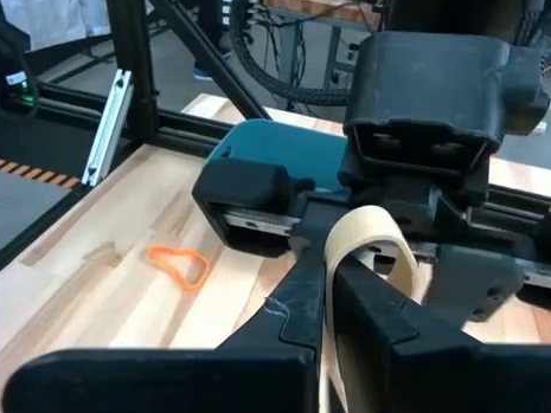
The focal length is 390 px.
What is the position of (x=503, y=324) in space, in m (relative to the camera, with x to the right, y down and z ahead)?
(0.225, 0.117, 0.367)

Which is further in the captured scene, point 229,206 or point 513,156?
point 513,156

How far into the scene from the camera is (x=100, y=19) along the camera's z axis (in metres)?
2.947

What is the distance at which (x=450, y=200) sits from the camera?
0.152m

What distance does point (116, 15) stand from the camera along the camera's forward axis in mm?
452

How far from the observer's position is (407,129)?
0.399ft

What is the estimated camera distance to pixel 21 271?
381 mm

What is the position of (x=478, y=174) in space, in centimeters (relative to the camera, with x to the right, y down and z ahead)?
(7.9, -1.3, 14.6)

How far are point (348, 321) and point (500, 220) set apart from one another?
0.472 meters

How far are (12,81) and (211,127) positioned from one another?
300 millimetres

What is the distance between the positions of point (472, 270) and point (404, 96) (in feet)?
0.217

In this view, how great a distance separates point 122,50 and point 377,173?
0.434 m

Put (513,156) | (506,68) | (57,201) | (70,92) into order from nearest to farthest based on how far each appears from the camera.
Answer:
1. (506,68)
2. (57,201)
3. (70,92)
4. (513,156)

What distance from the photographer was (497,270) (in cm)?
13.0

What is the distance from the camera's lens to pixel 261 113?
493 millimetres

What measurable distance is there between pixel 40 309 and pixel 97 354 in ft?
1.235

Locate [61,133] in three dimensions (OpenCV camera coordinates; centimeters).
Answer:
(-31.0, -10.7, 57.2)

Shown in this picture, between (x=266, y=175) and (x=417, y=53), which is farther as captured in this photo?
(x=266, y=175)

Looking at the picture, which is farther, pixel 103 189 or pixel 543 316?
pixel 103 189

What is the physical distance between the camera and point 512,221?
466mm

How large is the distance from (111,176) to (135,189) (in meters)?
0.042

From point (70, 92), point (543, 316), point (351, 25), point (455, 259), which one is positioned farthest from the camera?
point (351, 25)

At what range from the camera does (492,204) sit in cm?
48.8
